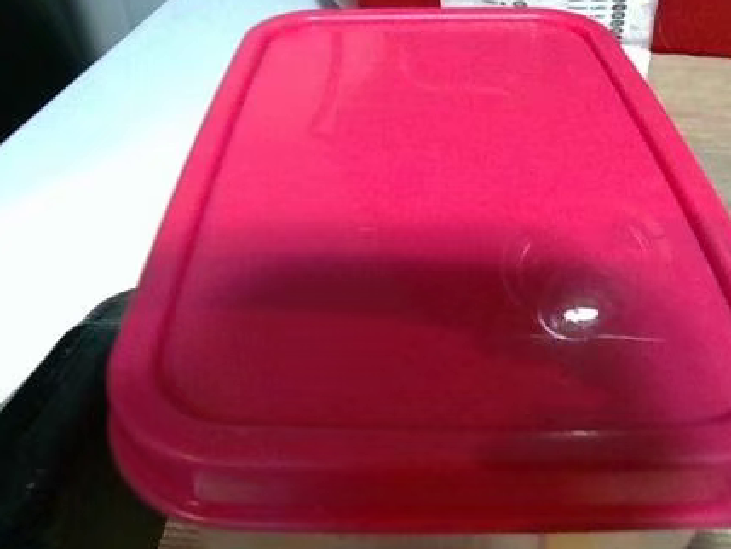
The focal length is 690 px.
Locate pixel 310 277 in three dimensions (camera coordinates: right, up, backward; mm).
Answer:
(-5, 0, -68)

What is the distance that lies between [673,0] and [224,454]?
212mm

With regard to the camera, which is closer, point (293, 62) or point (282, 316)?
point (282, 316)

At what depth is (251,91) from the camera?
0.091 m

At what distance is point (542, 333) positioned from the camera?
6.2 cm

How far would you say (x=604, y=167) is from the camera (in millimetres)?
77

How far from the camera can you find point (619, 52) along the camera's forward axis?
9.5 cm

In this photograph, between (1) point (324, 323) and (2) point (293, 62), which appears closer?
(1) point (324, 323)

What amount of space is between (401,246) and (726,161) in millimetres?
148

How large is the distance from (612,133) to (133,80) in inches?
8.26

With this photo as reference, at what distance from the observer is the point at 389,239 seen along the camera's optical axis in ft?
0.233

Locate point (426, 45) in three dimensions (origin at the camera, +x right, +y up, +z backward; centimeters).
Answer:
(0.9, 3.4, -9.9)

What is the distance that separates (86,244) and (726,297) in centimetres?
15.4

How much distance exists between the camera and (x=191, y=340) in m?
0.063

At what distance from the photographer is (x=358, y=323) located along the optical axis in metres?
0.064

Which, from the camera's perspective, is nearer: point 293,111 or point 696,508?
point 696,508

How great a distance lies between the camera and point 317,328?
2.51 inches

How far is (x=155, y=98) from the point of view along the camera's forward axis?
237 mm

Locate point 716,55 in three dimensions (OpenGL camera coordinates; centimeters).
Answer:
(11.5, 7.1, -21.8)
